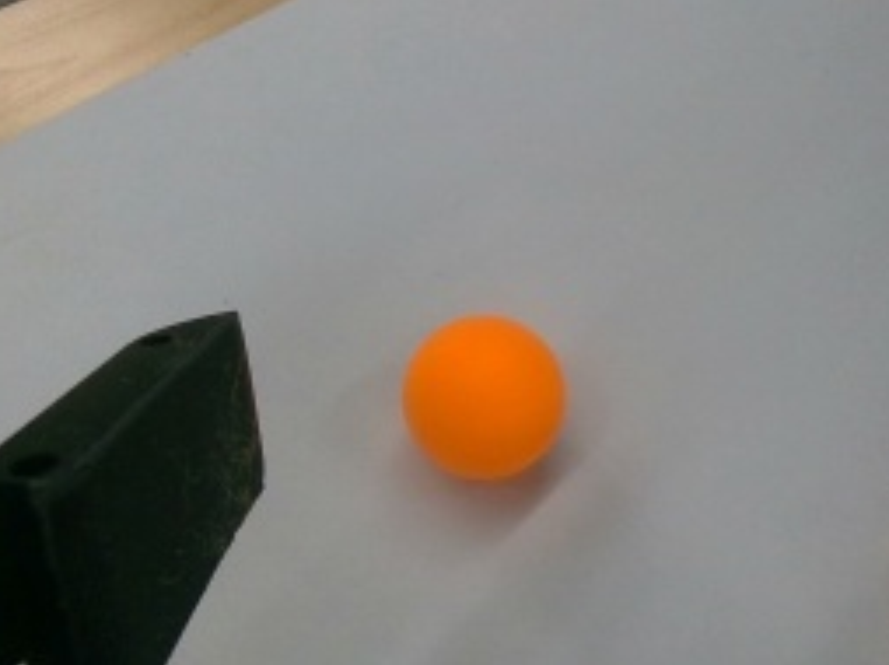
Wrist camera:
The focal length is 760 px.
How far should the jaws open to grab the orange ball near column 481, row 390? Answer: 3.7 centimeters.
The orange ball near column 481, row 390 — depth? Answer: 17.2 centimeters.
